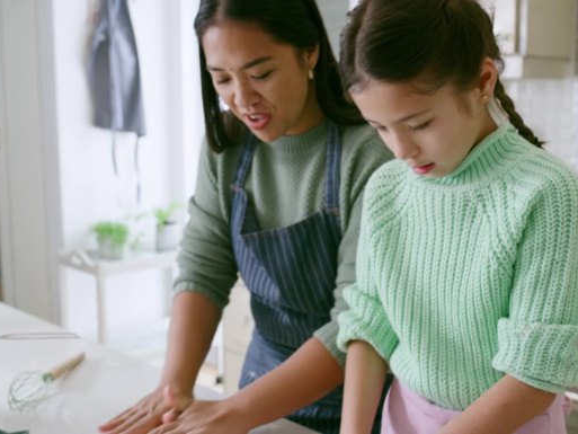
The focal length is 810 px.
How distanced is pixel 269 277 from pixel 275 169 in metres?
0.19

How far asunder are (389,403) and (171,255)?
2.79m

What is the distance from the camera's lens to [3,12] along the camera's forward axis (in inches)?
160

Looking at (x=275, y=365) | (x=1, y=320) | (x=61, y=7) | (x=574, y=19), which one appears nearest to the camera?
(x=275, y=365)

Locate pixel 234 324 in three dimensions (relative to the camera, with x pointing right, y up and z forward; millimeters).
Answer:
(-202, -399, 3025)

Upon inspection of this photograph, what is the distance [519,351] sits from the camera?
2.95 feet

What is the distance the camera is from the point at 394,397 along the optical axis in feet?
3.71

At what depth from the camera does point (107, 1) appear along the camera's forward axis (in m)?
3.88

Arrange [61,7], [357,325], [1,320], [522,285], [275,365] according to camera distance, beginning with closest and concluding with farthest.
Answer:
[522,285]
[357,325]
[275,365]
[1,320]
[61,7]

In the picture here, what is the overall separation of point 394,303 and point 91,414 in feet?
1.74

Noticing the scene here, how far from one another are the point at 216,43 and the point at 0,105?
3.35 m

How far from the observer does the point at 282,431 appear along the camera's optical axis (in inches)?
47.1

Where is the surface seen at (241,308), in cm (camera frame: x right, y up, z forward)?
(-17, -34, 300)

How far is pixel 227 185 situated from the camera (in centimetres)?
144

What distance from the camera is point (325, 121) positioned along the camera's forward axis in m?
1.34

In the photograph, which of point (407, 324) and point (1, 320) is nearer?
point (407, 324)

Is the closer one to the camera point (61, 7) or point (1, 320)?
point (1, 320)

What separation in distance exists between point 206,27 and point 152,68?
3.04m

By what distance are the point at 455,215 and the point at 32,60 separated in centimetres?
344

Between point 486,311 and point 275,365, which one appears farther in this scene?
point 275,365

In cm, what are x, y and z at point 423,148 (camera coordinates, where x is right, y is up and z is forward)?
(15, 8, 92)

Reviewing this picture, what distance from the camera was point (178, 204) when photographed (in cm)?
406

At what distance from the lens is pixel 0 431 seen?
3.85 ft
